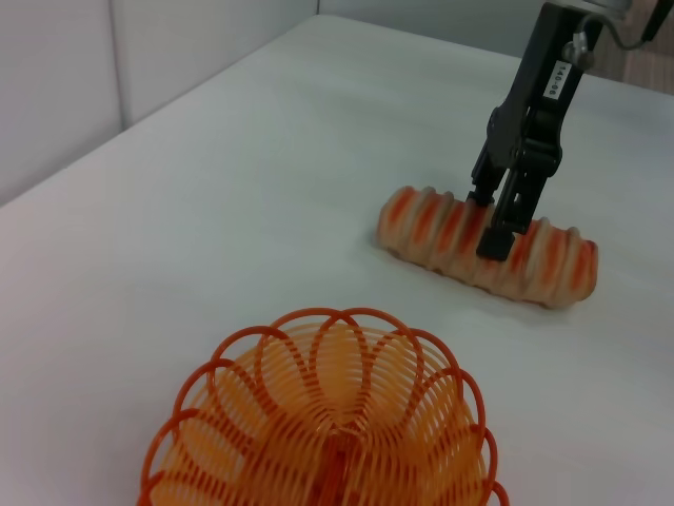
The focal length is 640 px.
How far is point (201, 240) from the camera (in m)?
0.419
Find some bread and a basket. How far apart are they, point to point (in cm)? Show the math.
Bread: pixel (429, 229), depth ≈ 39.8 cm
Basket: pixel (344, 406), depth ≈ 30.3 cm
Gap in the image plane ≈ 10.3 cm
Depth gap = 39.8 - 30.3 = 9.5 cm
Total distance = sqrt(gap in the image plane^2 + depth gap^2) = sqrt(10.3^2 + 9.5^2) = 14.0 cm
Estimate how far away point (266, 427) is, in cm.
28.7
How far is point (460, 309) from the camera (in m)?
0.389
